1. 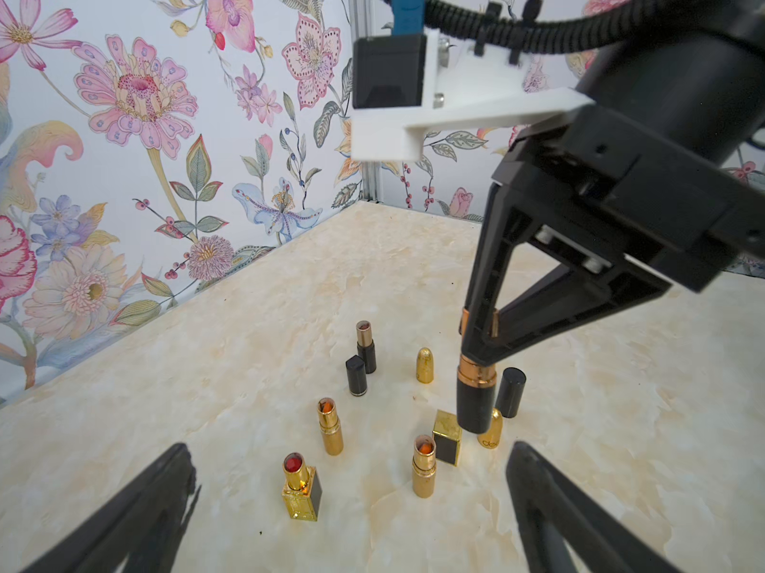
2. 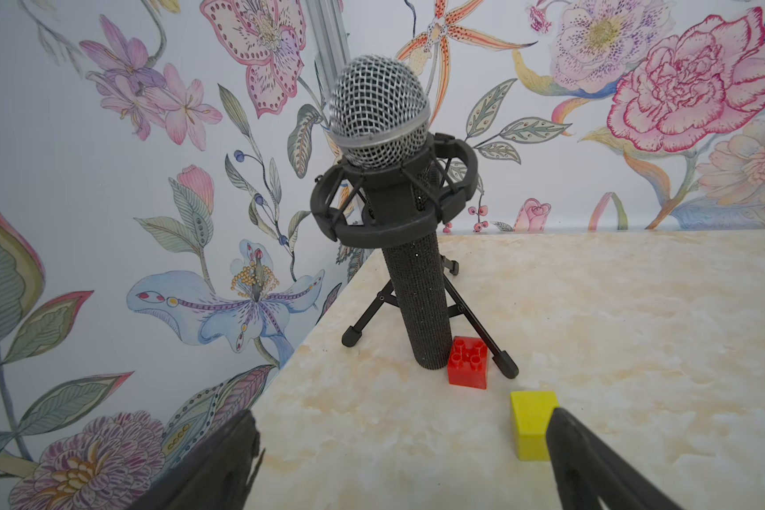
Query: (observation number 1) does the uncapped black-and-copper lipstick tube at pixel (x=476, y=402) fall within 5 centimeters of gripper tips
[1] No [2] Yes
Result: 1
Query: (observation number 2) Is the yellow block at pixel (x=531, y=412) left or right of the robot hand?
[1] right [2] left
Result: 1
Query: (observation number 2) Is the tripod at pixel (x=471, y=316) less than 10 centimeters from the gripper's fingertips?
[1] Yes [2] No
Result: 2
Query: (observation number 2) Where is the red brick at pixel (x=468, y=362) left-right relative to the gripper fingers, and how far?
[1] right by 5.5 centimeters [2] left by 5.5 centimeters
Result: 1
